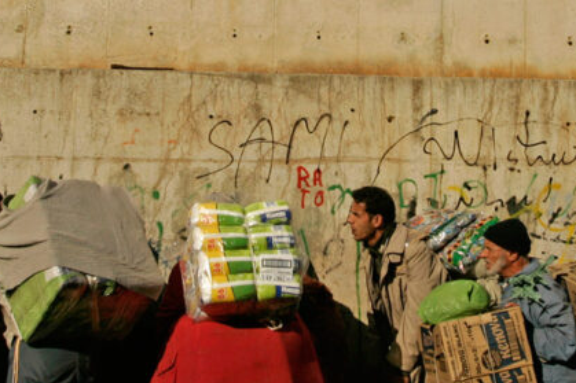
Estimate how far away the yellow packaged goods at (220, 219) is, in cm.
468.8
